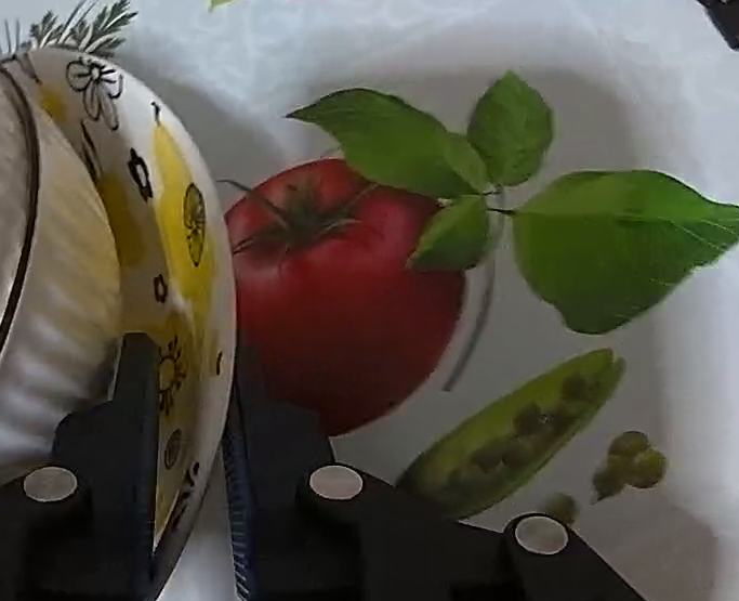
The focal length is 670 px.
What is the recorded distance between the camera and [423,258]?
0.147 m

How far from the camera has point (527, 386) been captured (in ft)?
0.430

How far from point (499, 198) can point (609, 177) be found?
0.026 m

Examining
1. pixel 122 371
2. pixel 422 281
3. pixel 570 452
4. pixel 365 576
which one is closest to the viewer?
pixel 365 576

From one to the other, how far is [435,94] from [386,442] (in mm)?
84

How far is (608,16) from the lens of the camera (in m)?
0.153

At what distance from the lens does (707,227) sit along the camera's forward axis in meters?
0.129

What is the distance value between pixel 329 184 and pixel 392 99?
0.028m

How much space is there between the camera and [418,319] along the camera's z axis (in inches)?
5.62

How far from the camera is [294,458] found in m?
0.090

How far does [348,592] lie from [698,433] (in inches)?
3.10

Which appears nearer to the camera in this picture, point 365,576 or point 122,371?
point 365,576

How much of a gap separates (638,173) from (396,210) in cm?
5.7

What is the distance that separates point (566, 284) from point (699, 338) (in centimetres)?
3.1

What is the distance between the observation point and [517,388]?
131mm

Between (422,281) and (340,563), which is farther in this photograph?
(422,281)

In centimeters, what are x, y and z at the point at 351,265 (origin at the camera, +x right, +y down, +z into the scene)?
(-0.4, -0.8, 15.2)

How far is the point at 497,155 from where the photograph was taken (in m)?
0.150

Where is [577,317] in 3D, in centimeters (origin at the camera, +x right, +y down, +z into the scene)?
(4.3, 0.5, 13.2)

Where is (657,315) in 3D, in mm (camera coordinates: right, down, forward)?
(59, 5, 127)

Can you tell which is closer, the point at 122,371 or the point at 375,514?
the point at 375,514

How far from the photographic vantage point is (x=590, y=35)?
152 millimetres

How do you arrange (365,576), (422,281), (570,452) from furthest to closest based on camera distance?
(422,281), (570,452), (365,576)
